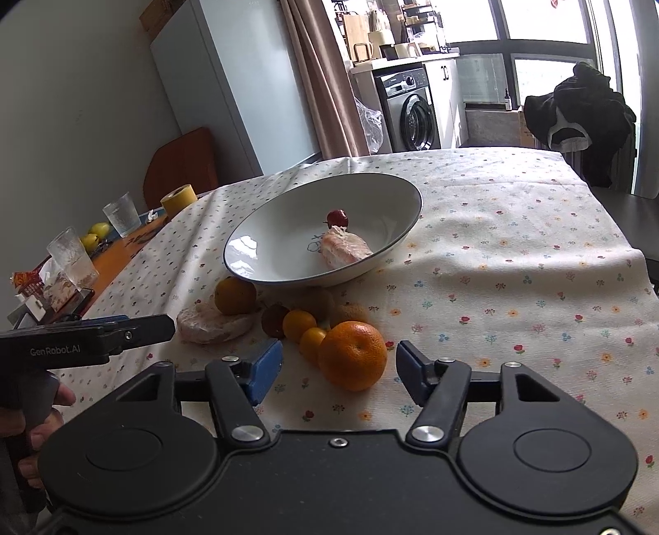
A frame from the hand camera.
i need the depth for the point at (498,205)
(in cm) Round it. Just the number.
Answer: 30
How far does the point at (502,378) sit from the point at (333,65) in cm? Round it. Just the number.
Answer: 139
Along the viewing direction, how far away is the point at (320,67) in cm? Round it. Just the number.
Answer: 107
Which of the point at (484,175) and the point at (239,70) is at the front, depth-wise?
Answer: point at (484,175)
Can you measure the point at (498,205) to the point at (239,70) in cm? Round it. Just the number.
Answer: 102
